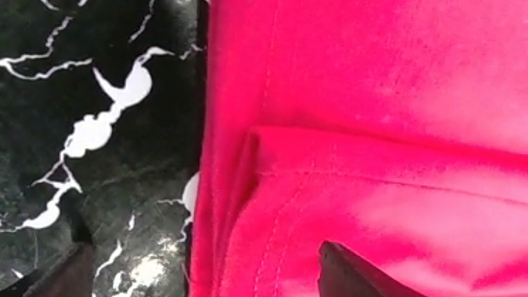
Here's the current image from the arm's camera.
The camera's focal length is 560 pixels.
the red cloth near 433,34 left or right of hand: right
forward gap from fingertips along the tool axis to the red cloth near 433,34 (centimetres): 3.2
